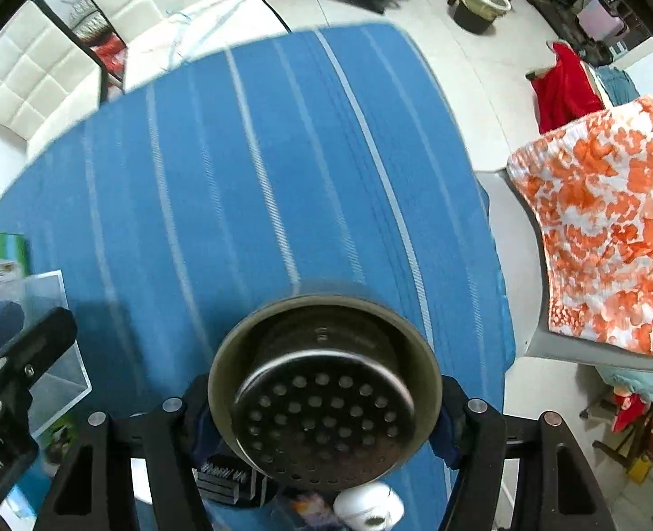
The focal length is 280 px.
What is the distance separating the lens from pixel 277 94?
0.159 meters

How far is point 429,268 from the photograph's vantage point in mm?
159

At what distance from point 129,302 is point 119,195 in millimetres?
77

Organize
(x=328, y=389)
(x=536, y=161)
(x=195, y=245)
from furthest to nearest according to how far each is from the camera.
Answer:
(x=536, y=161)
(x=195, y=245)
(x=328, y=389)

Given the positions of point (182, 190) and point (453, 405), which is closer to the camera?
point (453, 405)

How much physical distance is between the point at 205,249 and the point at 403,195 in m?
0.122

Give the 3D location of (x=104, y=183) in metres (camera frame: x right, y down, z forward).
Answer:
(-0.167, -0.064, 0.156)

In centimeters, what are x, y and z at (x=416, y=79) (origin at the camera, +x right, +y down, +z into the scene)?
(6.4, -13.3, 16.0)

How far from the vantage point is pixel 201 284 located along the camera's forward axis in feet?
0.516

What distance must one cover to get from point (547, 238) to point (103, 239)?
2.141ft

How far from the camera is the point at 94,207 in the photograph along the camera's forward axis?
6.13 inches

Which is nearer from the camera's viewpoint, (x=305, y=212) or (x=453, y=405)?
(x=453, y=405)

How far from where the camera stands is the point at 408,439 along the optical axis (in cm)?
6.5

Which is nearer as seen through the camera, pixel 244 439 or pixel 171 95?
pixel 244 439

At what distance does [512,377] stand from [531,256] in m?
0.459

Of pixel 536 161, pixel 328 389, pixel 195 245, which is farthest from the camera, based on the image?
pixel 536 161

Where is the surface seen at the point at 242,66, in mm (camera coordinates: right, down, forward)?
(-59, -144, 159)

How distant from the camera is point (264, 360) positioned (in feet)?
0.218

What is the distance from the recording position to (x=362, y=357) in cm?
6.3

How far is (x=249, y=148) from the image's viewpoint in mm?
158

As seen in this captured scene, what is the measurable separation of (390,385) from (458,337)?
0.385 ft

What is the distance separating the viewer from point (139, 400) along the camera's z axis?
6.08 inches

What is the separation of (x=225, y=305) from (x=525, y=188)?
542 millimetres
